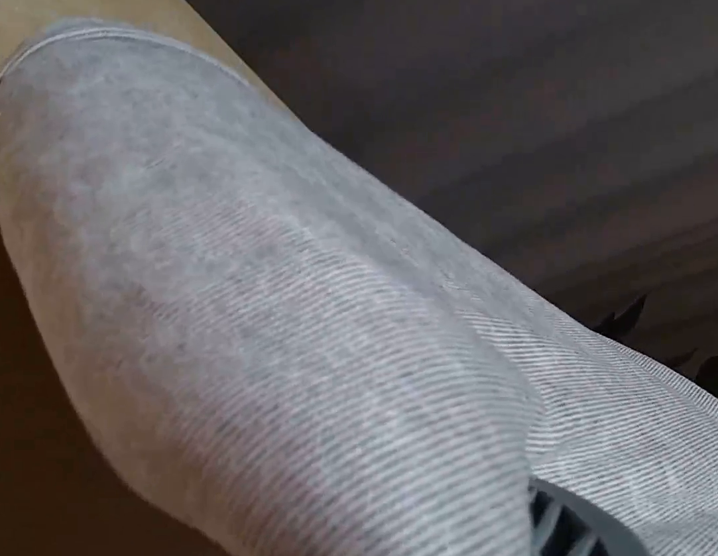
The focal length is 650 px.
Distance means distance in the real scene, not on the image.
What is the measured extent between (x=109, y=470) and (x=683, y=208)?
3.906 feet

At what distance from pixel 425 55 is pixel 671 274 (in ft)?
2.523

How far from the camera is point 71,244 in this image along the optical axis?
4.87 inches

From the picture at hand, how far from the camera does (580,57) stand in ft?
2.967

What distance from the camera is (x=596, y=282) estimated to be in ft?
4.409

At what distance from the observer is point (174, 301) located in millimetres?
108

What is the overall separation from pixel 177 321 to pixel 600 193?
112.8 centimetres

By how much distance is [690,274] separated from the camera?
51.76 inches

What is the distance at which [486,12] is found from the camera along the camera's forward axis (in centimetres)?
85.8

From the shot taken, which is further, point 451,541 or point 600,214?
point 600,214

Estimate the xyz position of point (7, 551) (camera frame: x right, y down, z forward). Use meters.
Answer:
(-0.090, 0.068, 0.162)

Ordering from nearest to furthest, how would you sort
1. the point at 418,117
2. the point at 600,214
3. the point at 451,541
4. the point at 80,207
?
the point at 451,541 < the point at 80,207 < the point at 418,117 < the point at 600,214

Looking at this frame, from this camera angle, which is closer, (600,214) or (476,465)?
(476,465)

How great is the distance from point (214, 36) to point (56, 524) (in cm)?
23.3

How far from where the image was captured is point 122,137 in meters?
0.139

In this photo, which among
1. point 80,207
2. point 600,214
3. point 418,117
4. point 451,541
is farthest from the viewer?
point 600,214

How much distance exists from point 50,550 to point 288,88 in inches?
34.89

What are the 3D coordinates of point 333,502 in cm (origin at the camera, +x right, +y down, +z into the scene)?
(-0.4, 2.9, 8.5)

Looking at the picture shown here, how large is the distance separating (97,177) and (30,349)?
8.2cm

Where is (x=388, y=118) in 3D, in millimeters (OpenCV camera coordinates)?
(40, -251, 1020)

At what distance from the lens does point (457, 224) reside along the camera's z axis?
1209 millimetres

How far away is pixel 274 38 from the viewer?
0.914 meters
